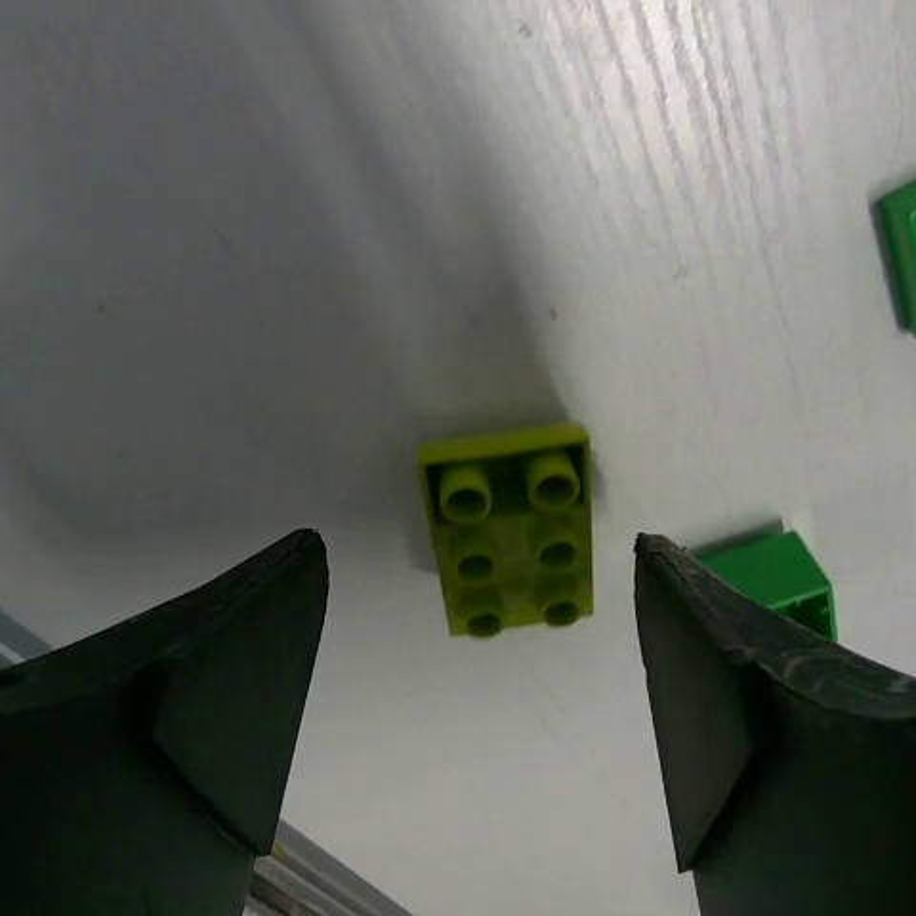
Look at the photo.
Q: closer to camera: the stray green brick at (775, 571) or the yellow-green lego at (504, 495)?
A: yellow-green lego
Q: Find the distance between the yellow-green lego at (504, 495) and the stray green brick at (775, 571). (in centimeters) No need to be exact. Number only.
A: 7
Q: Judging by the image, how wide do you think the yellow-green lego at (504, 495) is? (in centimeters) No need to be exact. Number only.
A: 3
